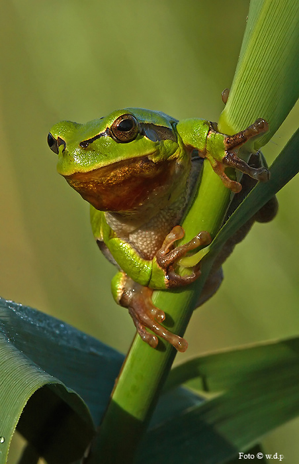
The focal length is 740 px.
the green tree frog seen at [145, 195] observed depth	9.9 centimetres
